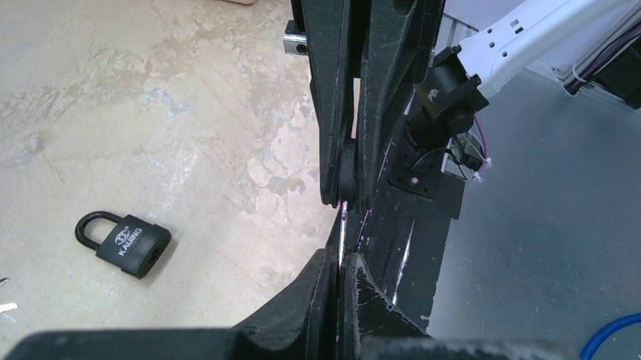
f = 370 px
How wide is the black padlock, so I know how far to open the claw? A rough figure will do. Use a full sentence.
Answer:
Side to side, the width of the black padlock is about 5 centimetres.
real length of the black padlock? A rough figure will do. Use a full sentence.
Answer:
Based on the photo, the length of the black padlock is estimated at 9 centimetres.
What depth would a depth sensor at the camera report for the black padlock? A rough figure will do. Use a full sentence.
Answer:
Seen from the camera, the black padlock lies at a depth of 38 centimetres.
